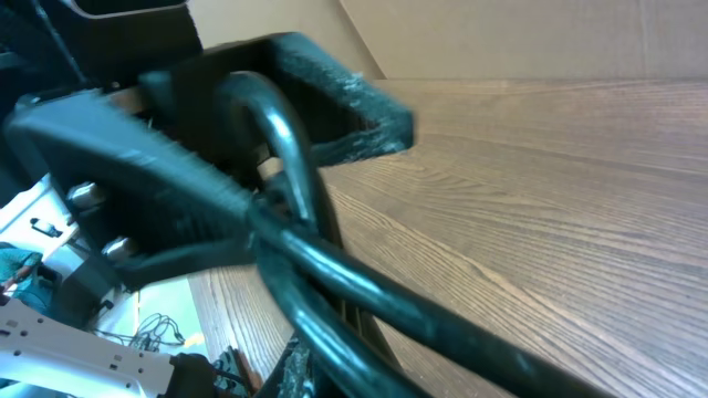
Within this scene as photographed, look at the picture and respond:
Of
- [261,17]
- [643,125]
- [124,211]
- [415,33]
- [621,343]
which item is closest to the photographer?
[124,211]

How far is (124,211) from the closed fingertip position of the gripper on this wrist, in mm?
78

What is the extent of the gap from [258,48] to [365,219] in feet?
1.818

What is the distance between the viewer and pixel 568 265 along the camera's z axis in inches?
16.55

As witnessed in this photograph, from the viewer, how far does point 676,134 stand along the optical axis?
1.468 feet

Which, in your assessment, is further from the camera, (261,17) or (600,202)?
(261,17)

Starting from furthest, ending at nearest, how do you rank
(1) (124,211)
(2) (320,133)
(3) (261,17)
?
(3) (261,17)
(2) (320,133)
(1) (124,211)

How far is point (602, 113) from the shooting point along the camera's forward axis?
0.536 m

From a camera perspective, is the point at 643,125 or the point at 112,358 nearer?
the point at 112,358

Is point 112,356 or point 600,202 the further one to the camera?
point 600,202

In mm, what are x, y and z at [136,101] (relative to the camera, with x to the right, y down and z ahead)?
(-80, -36, 133)

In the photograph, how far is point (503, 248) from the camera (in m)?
0.484

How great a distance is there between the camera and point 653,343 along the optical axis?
13.05 inches

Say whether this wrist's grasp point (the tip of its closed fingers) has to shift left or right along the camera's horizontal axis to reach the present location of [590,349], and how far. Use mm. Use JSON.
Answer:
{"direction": "right", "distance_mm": 239}

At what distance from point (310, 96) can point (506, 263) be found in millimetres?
399

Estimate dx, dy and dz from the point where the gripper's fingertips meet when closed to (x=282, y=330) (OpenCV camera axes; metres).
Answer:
(-0.121, 0.200, 0.539)

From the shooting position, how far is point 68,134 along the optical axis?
91 mm

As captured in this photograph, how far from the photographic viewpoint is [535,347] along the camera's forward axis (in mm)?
384

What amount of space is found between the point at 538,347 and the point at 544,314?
0.039 m

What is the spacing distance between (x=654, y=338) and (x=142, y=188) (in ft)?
1.430

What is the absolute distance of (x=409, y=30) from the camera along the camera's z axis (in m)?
0.834

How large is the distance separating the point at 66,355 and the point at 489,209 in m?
0.553

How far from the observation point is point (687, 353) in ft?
1.031

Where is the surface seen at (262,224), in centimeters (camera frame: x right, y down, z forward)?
(-2.0, 0.6, 8.2)

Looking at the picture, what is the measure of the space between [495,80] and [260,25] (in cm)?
60.3

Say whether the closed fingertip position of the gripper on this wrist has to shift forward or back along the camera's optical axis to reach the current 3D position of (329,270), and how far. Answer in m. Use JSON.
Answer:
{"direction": "back", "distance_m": 0.023}

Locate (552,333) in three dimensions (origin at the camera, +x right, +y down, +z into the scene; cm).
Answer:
(21.8, 14.7, 38.4)
